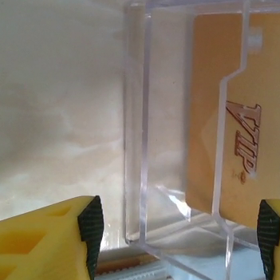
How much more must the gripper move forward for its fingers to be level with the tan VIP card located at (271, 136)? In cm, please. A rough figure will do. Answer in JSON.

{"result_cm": 3}

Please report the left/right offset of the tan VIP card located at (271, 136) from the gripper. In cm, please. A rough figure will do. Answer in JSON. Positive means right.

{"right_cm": 3}

